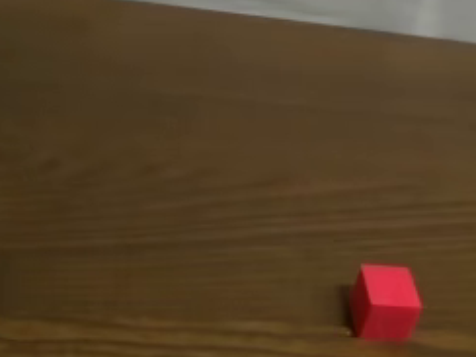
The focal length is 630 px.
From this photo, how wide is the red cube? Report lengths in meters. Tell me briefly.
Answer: I'd say 0.034 m.
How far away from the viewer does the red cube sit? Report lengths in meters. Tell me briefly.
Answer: Approximately 0.304 m.
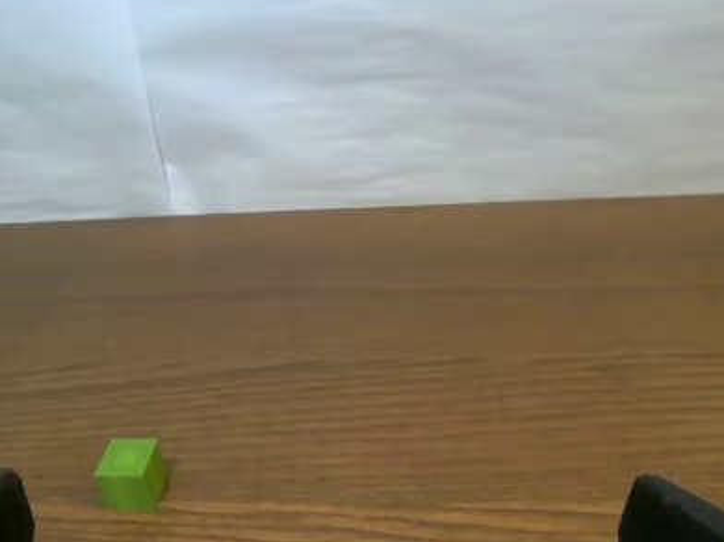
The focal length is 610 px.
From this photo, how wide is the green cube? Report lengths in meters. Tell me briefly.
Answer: I'd say 0.035 m.
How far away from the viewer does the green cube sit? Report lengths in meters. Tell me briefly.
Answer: Approximately 0.309 m.
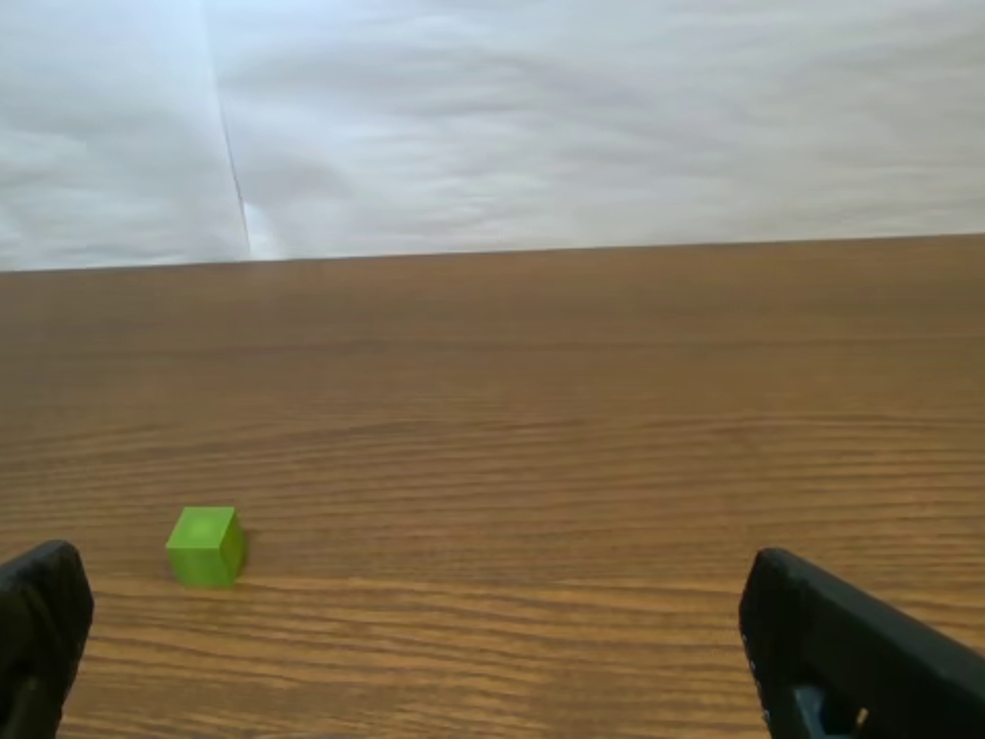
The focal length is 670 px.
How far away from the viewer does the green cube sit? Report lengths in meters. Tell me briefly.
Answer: Approximately 0.309 m.
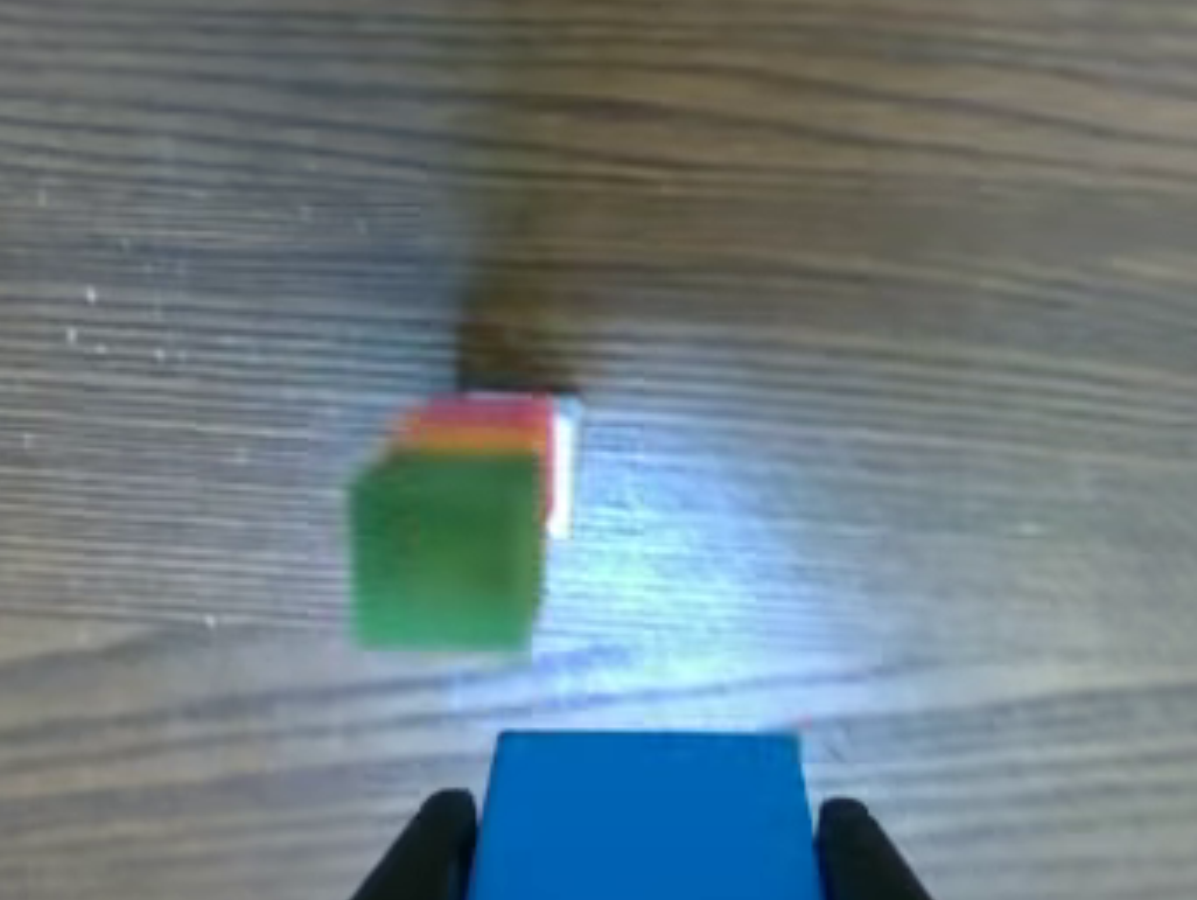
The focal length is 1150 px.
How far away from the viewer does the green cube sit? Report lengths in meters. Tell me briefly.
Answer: Approximately 0.185 m.
